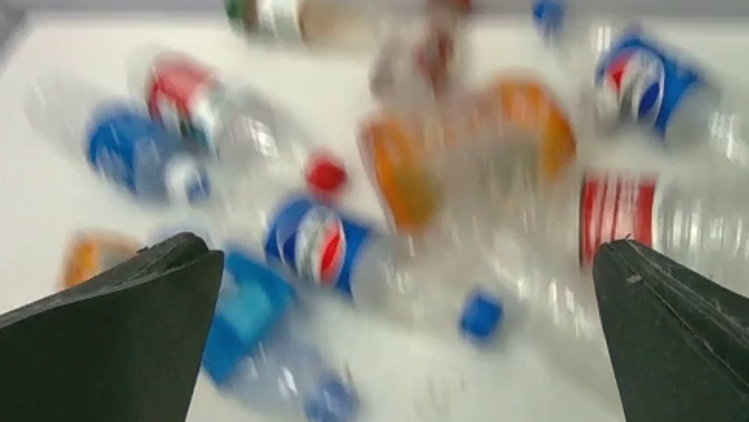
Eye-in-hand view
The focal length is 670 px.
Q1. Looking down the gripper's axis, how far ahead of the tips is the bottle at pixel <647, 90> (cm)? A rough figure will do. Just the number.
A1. 28

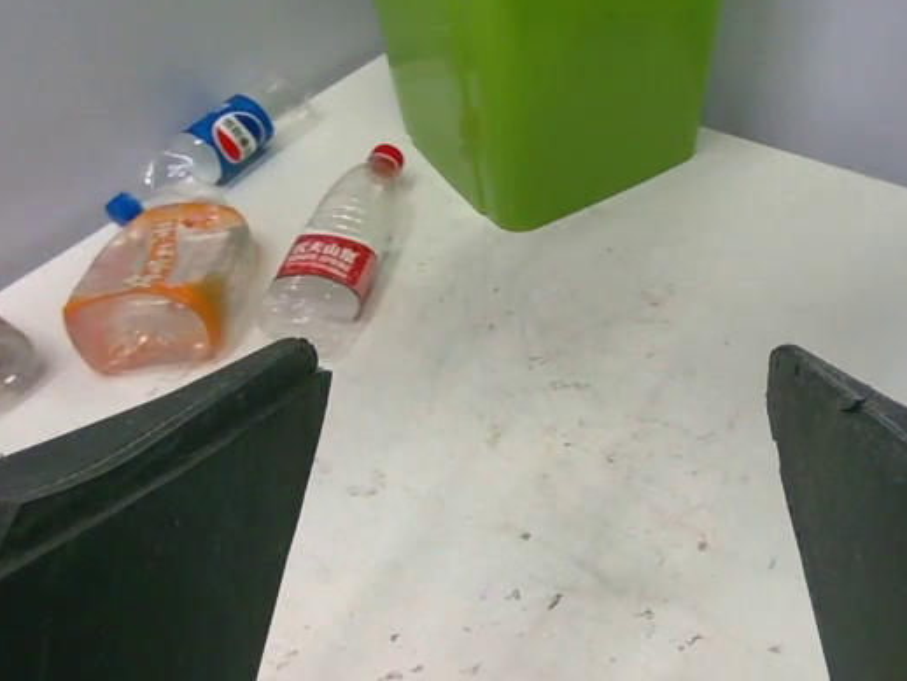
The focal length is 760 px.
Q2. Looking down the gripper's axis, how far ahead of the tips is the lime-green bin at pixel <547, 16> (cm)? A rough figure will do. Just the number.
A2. 41

